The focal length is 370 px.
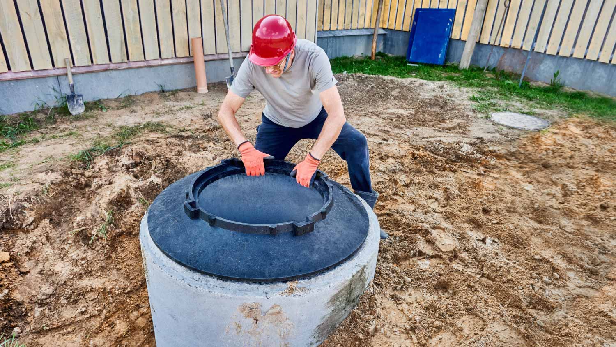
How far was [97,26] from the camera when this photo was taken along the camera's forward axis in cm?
417

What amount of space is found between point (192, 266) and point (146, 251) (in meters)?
0.27

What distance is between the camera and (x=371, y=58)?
8117 mm

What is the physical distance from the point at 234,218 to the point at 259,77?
80cm

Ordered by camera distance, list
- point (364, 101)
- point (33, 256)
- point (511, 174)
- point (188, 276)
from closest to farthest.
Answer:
point (188, 276), point (33, 256), point (511, 174), point (364, 101)

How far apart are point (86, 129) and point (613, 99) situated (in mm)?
7029

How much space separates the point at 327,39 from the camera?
295 inches

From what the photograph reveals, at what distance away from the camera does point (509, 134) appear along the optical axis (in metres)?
4.31

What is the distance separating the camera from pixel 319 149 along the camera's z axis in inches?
76.2

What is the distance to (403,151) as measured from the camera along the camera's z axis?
3.79 meters

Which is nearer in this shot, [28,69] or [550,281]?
[550,281]

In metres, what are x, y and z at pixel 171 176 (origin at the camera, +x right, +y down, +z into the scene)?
(-1.18, 0.03, 3.20)

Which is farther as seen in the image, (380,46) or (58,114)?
(380,46)

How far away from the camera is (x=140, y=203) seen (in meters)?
2.91

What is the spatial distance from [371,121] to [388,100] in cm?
106

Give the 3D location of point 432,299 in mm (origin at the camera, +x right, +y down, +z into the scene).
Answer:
(715, 724, 2135)

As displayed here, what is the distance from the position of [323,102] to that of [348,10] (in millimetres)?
6584

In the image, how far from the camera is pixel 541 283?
2.23 metres

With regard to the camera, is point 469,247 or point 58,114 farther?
point 58,114

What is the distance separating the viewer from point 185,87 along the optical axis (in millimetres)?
5145

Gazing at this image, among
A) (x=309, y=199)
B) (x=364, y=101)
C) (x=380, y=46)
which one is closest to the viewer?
(x=309, y=199)

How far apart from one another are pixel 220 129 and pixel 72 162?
1452mm

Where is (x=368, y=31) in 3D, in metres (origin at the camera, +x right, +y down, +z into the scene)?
(1.36, -3.14, 8.27)
